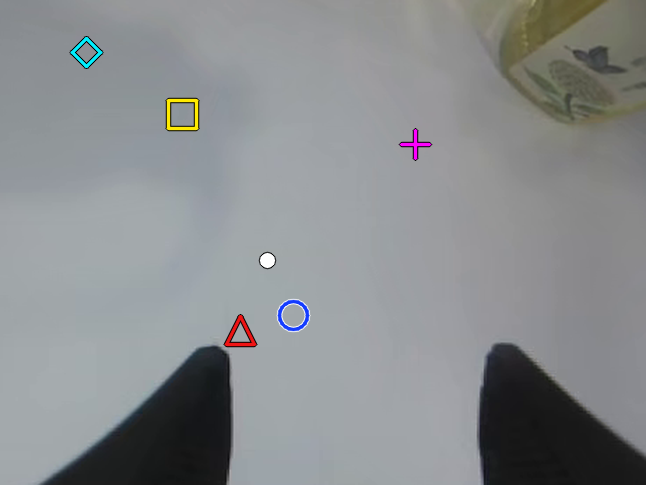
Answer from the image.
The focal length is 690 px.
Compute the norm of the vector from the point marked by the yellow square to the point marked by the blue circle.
10 centimetres.
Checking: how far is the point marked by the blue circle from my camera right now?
29 centimetres.
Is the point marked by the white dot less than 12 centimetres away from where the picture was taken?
No.
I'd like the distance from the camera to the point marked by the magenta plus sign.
30 centimetres.
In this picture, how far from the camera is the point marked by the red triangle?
29 centimetres.
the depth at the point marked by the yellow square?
29 centimetres.
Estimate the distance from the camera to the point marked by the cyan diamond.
28 centimetres.
